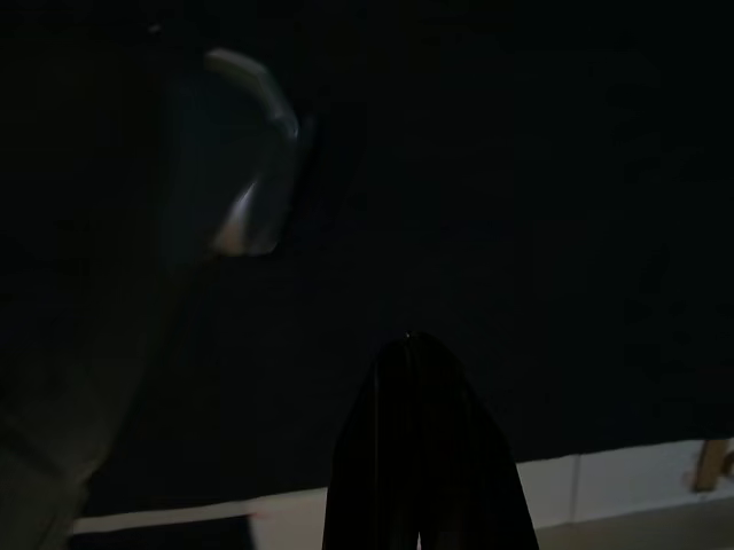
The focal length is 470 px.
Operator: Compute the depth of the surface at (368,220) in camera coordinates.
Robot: It's 21.5 inches away.
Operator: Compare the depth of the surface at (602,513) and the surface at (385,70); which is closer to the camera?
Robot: It's the surface at (385,70).
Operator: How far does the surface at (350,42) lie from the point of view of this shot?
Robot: The surface at (350,42) sits about 19.1 inches away.
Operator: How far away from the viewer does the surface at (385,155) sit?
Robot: Close to 20.7 inches.
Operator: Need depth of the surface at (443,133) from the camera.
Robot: Around 20.9 inches.
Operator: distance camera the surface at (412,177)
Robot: Looks like 21.2 inches.
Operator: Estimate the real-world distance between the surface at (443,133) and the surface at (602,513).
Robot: Just about 27.8 inches.
